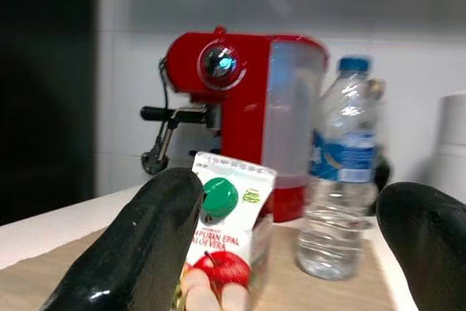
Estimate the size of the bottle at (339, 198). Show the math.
Actual size ≈ 20.7 cm
Edges: (328, 279), (359, 56)
Size in pixels = √((359 − 328)² + (279 − 56)²) = 225 px
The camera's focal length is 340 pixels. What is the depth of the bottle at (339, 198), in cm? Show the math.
Depth = focal length × actual size / size in pixels = 340 × 20.7 / 225 = 31.3 cm
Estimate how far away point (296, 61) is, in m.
0.465
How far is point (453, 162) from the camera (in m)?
0.454
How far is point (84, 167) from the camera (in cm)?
74.7
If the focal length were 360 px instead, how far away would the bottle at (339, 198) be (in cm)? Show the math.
Depth = focal length × actual size / size in pixels = 360 × 20.7 / 225 = 33.1 cm
